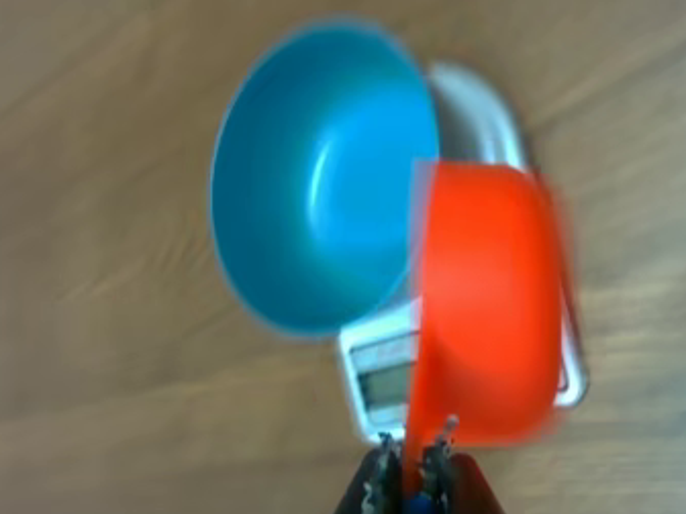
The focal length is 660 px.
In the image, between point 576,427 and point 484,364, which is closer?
point 484,364

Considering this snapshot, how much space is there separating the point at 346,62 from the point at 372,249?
0.111 m

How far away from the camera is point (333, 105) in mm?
410

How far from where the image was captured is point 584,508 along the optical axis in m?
0.345

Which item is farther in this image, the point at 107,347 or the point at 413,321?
the point at 107,347

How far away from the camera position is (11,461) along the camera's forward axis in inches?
30.85

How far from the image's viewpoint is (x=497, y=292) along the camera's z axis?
103 millimetres

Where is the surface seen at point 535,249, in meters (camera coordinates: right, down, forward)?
(0.032, -0.001, 0.107)

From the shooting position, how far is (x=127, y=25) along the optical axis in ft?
2.270

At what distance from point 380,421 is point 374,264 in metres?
0.101

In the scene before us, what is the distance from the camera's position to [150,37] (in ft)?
2.173

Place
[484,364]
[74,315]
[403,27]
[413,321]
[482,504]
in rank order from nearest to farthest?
[482,504] < [484,364] < [413,321] < [403,27] < [74,315]

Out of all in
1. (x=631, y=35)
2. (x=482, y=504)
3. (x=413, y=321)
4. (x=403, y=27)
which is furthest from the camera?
(x=403, y=27)

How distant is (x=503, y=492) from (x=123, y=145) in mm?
492

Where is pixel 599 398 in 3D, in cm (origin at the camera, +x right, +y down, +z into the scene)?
(13.8, 7.7, 34.3)

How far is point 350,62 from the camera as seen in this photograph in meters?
0.375

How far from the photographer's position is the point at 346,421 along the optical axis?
0.462 m

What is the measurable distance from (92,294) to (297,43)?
1.384 ft

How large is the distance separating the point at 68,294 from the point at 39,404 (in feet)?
0.407

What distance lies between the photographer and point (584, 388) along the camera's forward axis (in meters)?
0.346

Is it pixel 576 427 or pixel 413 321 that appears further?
pixel 413 321

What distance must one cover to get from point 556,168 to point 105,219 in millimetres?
479

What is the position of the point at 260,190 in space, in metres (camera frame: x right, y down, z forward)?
(-0.050, -0.041, 0.423)
